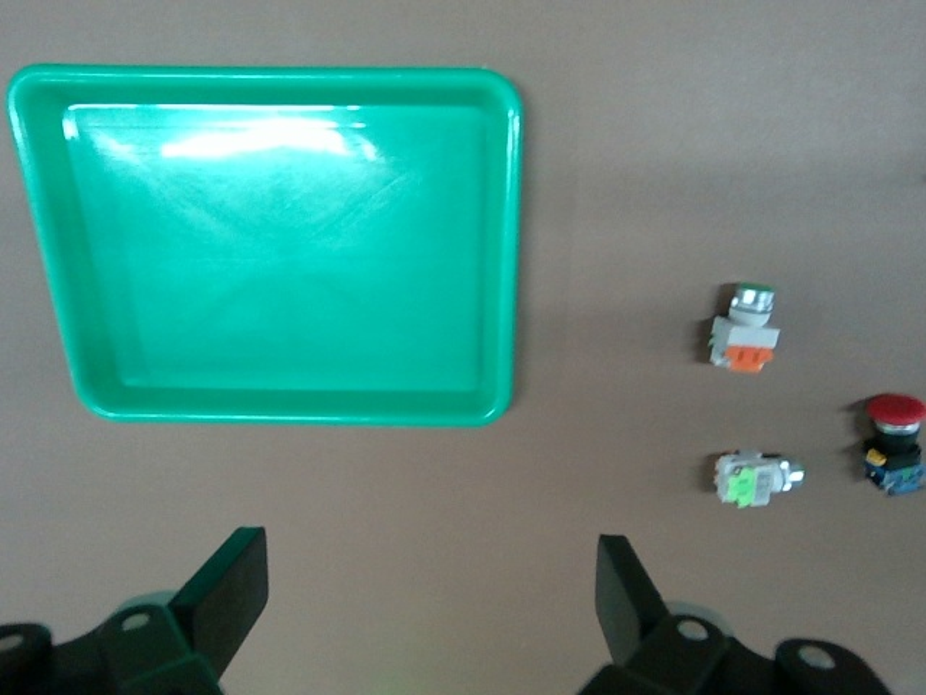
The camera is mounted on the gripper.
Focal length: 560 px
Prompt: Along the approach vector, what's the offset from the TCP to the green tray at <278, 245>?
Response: 10.3 in forward.

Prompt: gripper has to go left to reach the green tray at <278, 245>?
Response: Yep.

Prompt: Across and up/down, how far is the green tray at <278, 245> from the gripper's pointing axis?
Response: 5.1 in left, then 4.7 in up.

